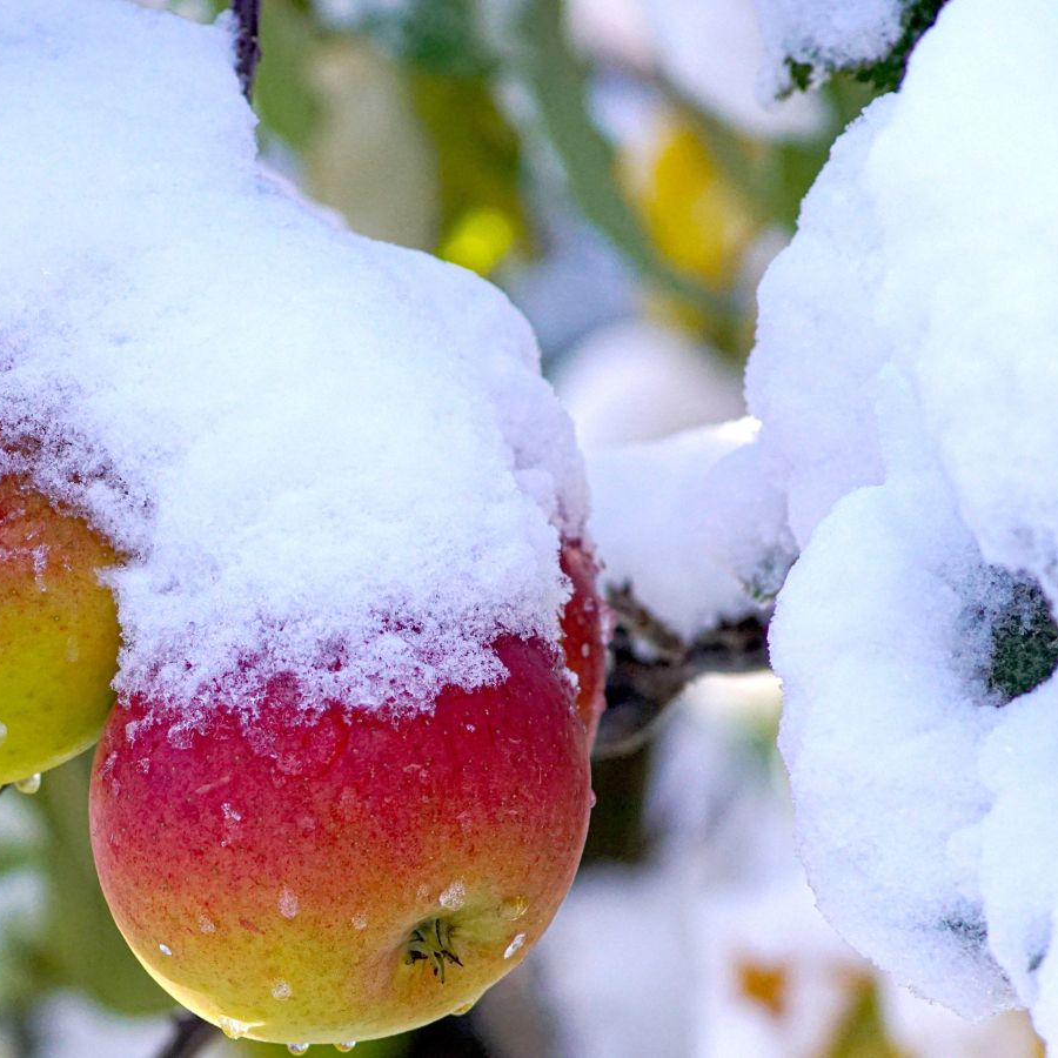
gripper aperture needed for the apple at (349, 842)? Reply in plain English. My estimate is 7 cm.
